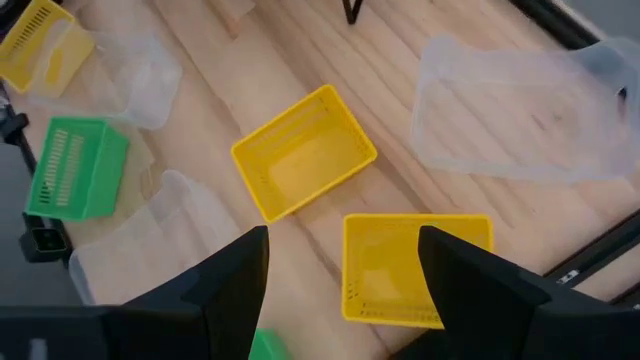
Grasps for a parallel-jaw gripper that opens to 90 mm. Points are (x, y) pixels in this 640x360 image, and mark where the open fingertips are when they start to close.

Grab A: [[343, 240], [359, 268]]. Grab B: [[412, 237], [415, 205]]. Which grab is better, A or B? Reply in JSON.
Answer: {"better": "B", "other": "finger_hits_object"}

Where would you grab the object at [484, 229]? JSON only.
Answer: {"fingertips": [[395, 200], [401, 241]]}

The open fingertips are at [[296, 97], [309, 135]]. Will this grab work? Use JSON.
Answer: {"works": true}

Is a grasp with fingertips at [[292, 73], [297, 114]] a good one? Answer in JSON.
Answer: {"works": false, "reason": "finger_hits_object"}

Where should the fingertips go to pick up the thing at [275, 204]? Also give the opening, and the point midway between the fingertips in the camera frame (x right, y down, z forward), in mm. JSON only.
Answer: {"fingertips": [[287, 104], [293, 147]], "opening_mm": 61, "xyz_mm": [-35, -76, 433]}

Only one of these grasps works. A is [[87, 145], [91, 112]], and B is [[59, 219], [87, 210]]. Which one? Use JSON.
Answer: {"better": "A", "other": "too_narrow"}

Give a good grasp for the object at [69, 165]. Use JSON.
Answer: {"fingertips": [[68, 224], [72, 203]]}

